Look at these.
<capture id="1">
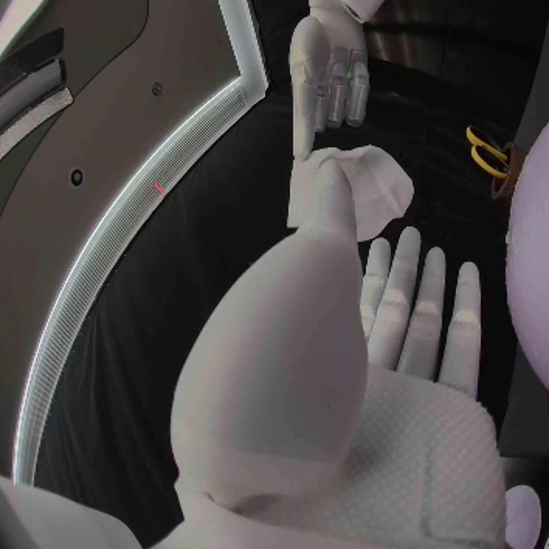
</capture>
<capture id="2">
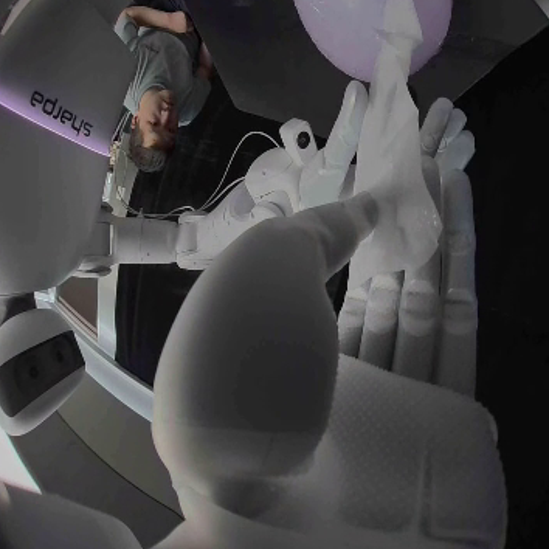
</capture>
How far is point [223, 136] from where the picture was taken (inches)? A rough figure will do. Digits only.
47

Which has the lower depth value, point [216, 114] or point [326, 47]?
point [326, 47]

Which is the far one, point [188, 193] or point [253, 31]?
point [188, 193]

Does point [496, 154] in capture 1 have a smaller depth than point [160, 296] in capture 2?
Yes.

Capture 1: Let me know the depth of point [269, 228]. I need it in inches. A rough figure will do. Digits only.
32

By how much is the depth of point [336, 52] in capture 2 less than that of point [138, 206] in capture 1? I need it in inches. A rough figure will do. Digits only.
38

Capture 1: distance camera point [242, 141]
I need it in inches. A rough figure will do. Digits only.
44

